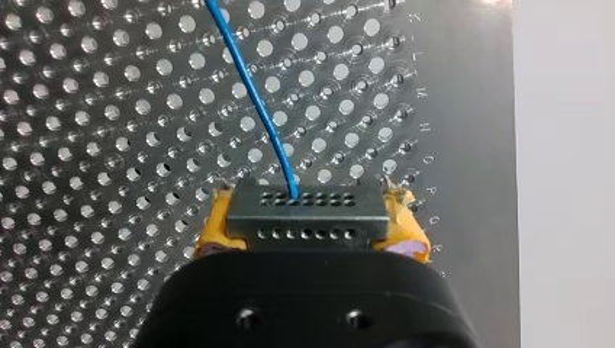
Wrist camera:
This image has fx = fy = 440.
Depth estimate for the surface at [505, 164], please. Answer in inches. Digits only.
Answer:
10.3
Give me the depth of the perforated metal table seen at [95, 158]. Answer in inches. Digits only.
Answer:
10.9
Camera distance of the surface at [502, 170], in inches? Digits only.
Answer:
10.4
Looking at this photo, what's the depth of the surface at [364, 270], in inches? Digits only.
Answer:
3.3
